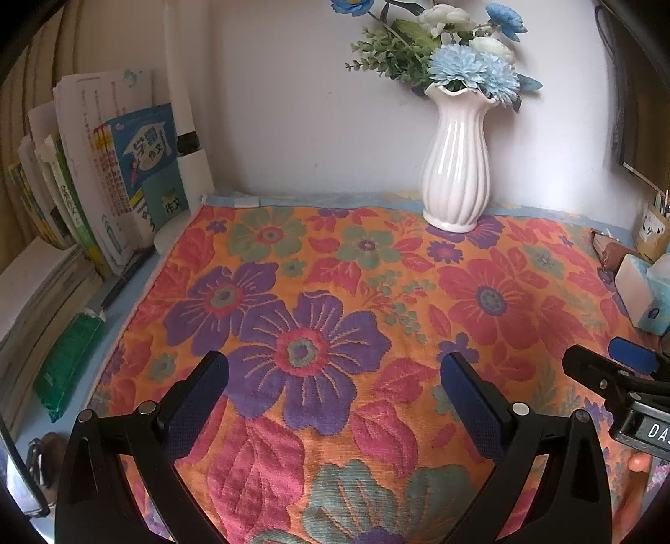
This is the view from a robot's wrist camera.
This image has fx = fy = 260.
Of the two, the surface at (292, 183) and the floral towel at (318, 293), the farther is the surface at (292, 183).
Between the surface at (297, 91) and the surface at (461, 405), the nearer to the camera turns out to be the surface at (461, 405).
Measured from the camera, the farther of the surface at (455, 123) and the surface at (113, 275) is the surface at (113, 275).
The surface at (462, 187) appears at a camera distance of 24 cm.
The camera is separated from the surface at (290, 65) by 27 cm.
